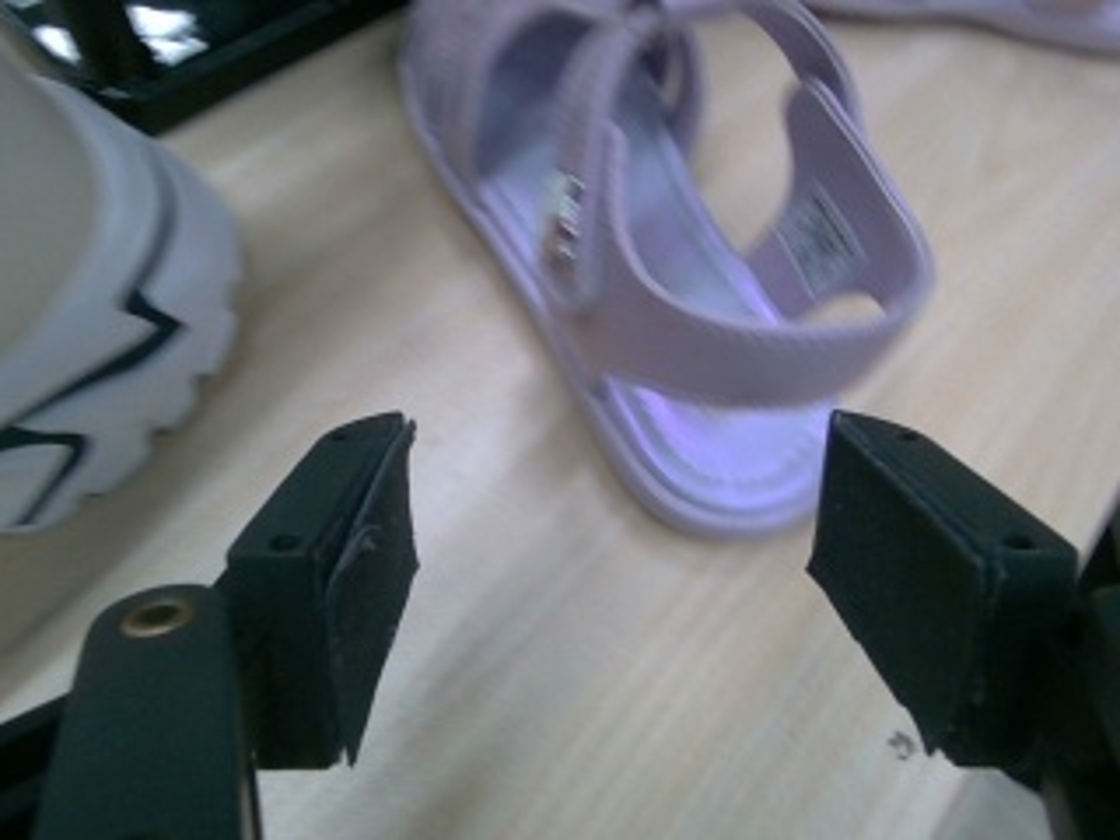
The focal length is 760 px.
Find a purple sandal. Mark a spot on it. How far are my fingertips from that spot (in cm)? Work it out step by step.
Where the fingertips would meet: at (608, 470), depth ≈ 11.4 cm
Purple sandal: at (712, 264), depth ≈ 19.3 cm
Ahead = object depth - fingertip depth = 19.3 - 11.4 = 7.9 cm
Right of the fingertips ≈ 3.3 cm
Down from the fingertips ≈ -4.7 cm
Total distance = sqrt(ahead^2 + right^2 + down^2) = sqrt(7.9^2 + 3.3^2 + (-4.7)^2) = 9.8 cm
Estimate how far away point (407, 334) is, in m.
0.180
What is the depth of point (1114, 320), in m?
0.206
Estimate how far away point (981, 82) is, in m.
0.248
